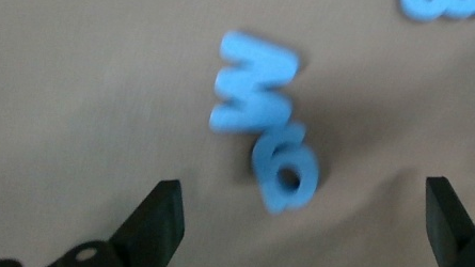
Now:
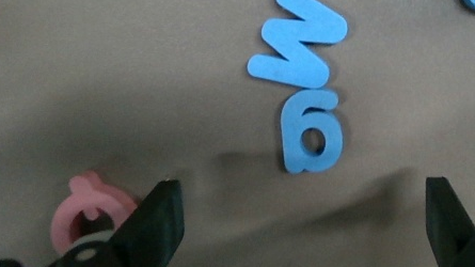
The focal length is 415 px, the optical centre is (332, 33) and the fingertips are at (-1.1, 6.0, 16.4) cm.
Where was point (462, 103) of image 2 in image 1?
[428, 108]
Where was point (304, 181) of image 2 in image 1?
[288, 217]
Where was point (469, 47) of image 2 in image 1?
[420, 56]
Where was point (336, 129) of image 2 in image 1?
[308, 162]
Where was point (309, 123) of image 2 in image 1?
[281, 162]
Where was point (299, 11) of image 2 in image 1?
[247, 56]
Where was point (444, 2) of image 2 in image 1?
[386, 18]
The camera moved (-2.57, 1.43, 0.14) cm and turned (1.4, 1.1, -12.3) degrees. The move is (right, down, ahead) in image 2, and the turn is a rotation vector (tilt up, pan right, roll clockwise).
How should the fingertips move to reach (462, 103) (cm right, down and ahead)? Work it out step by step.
Match in image 1: (428, 108)
Lens distortion: small
With the camera's turn undone = (428, 108) rotated by (-1.4, -1.1, 12.3) degrees = (401, 136)
Shift in x = 401 - 462 = -61 px
Pixels from centre = 401 - 332 = 69 px
Depth = (focal length × move right - pixels from centre × move ahead) / shift = (415 × (-2.57) - 69 × 0.14) / (-61) = (-1066.55 - 9.66) / (-61) = -1076.21 / (-61) = 17.6 cm
Right of the camera = (x - centre x) × depth / focal length = (462 - 332) × 17.6 / 415 = 5.5 cm
Down from the camera = (y - centre y) × depth / focal length = (103 - 33) × 17.6 / 415 = 3.0 cm
Offset = (right, down, depth) - fingertips = (5.5, 3.0, 17.6) - (-1.1, 6.0, 16.4) = (6.6, -3.0, 1.2) cm
Between the fingers? no
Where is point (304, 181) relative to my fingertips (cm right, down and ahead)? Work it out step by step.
Match in image 1: (288, 217)
Lens distortion: small
With the camera's turn undone = (288, 217) rotated by (-1.4, -1.1, 12.3) degrees = (240, 215)
Shift in x = 240 - 304 = -64 px
Pixels from centre = 240 - 332 = -92 px
Depth = (focal length × move right - pixels from centre × move ahead) / shift = (415 × (-2.57) - (-92) × 0.14) / (-64) = (-1066.55 - (-12.88)) / (-64) = -1053.67 / (-64) = 16.5 cm
Right of the camera = (x - centre x) × depth / focal length = (304 - 332) × 16.5 / 415 = -1.1 cm
Down from the camera = (y - centre y) × depth / focal length = (181 - 33) × 16.5 / 415 = 5.9 cm
Offset = (right, down, depth) - fingertips = (-1.1, 5.9, 16.5) - (-1.1, 6.0, 16.4) = (0.0, -0.1, 0.1) cm
Between the fingers? yes
